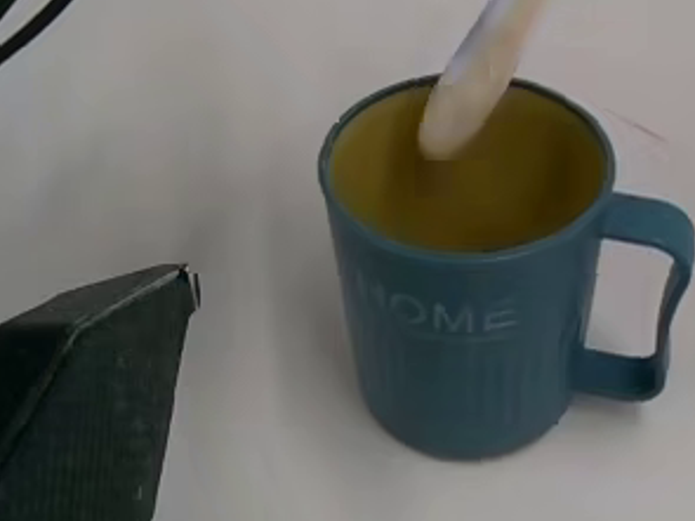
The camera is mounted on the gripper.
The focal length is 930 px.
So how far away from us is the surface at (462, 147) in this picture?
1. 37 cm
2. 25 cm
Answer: 2
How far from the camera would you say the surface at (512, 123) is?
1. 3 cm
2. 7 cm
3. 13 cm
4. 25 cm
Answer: 4
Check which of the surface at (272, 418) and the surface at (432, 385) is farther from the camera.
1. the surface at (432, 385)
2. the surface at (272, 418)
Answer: 2
